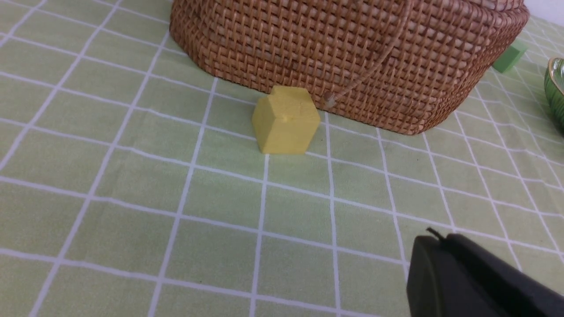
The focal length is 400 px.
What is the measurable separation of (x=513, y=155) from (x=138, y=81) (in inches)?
14.91

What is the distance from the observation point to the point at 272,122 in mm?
263

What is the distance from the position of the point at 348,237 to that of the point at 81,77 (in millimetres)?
215

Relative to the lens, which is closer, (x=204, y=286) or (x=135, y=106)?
(x=204, y=286)

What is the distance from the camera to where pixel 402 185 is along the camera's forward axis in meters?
0.32

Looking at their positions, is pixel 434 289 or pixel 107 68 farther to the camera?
pixel 107 68

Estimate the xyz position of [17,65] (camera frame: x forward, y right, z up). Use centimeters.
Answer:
(26.7, -17.9, 6.6)

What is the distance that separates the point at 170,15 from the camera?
35.8 cm

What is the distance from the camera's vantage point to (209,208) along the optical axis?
24.1 centimetres

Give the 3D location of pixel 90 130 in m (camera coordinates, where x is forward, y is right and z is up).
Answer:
(0.251, -0.122, 0.021)

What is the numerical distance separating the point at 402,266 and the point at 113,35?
0.28m

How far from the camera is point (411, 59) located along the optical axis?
0.29m

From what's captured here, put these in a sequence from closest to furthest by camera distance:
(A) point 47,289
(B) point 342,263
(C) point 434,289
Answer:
(C) point 434,289, (A) point 47,289, (B) point 342,263

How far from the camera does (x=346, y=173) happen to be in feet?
1.01

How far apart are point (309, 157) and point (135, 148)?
0.408 ft

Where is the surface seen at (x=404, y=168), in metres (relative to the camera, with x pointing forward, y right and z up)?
(0.342, 0.103, -0.004)

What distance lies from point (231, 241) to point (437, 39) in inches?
7.68

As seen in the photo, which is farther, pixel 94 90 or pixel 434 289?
pixel 94 90

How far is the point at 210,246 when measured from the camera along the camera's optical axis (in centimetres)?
22.3

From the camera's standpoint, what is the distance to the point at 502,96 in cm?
50.8

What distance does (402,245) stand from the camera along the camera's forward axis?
0.903 feet

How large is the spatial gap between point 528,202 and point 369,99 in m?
0.19

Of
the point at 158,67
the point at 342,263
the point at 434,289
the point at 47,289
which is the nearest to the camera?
the point at 434,289
